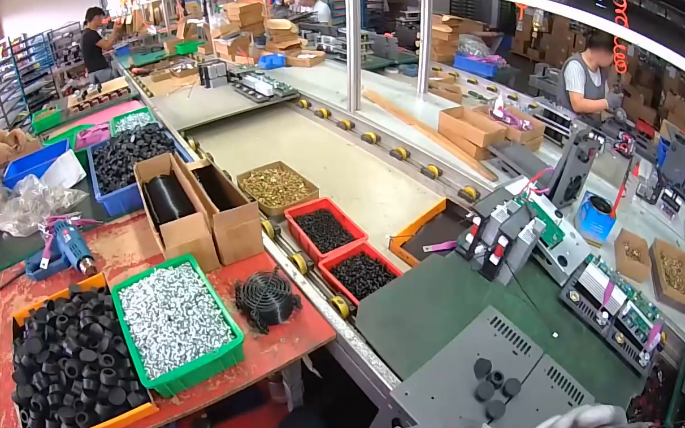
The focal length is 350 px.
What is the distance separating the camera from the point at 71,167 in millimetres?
881

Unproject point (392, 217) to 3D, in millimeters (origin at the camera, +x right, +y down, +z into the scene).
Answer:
(141, 9, 964)

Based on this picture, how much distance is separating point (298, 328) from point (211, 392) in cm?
19.1

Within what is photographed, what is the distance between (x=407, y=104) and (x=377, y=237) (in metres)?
0.90

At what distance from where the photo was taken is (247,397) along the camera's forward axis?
813mm

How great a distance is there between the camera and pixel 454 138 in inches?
43.95

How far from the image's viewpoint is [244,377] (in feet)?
1.65

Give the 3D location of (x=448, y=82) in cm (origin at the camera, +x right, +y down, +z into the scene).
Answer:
(65.4, -76.5, 189.4)

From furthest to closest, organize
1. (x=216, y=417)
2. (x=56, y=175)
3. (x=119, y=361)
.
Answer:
1. (x=56, y=175)
2. (x=216, y=417)
3. (x=119, y=361)

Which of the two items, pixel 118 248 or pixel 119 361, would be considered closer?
pixel 119 361

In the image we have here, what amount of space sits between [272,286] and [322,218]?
0.34m

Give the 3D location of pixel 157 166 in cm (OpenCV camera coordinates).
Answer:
(-47.2, -12.5, 79.9)

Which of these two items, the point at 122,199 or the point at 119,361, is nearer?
the point at 119,361

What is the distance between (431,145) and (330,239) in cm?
52.2

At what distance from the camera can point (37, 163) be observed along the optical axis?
0.87 meters

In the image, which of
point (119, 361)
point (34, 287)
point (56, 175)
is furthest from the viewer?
point (56, 175)

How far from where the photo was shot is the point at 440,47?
2084 millimetres

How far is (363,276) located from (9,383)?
0.79 metres

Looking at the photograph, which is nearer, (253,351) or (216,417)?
(253,351)

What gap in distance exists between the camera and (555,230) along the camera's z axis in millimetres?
679

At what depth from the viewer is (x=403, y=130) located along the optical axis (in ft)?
3.97

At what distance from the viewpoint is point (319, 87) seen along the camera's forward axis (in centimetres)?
155.8

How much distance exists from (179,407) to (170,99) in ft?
4.89
